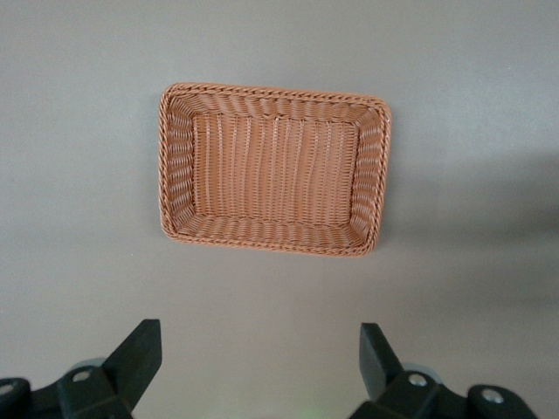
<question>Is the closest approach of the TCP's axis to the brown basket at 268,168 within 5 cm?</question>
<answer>No</answer>
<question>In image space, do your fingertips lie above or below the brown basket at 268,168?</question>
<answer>Below</answer>
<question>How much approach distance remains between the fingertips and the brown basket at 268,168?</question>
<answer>0.418 m</answer>
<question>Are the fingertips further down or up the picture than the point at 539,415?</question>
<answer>Up</answer>
